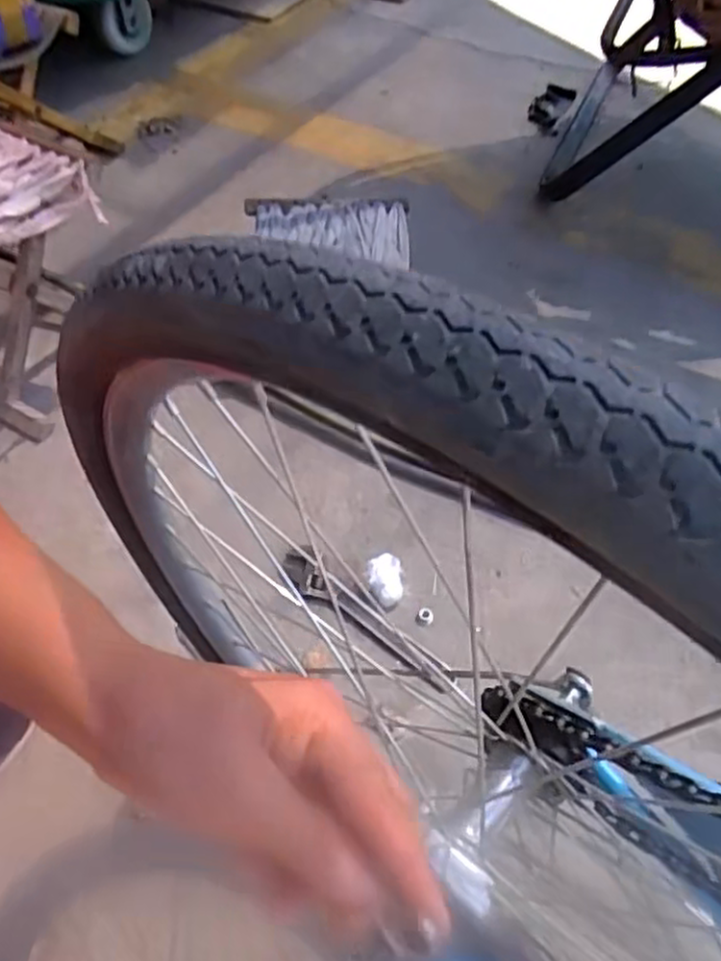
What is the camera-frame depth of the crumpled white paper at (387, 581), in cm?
84.0
